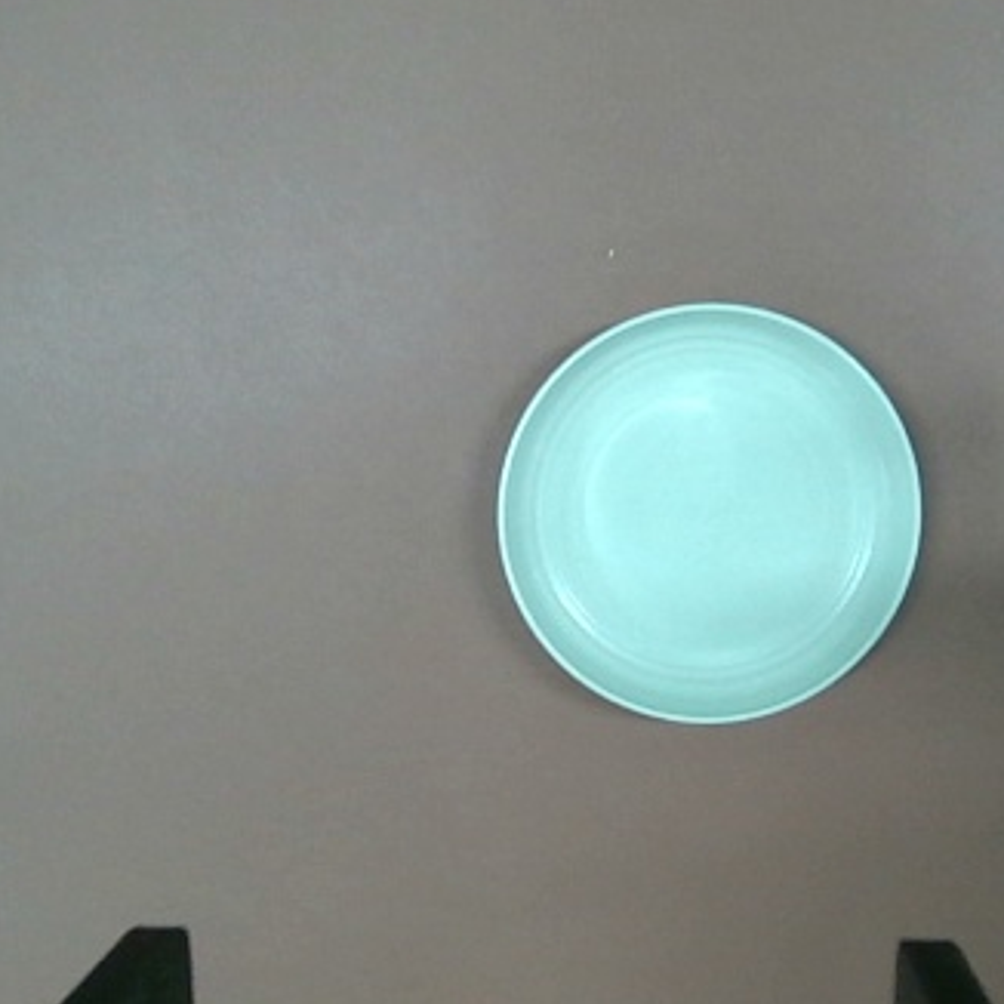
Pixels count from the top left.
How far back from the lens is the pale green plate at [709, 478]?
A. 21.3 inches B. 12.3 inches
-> A
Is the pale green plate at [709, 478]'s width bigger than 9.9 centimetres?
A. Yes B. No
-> A
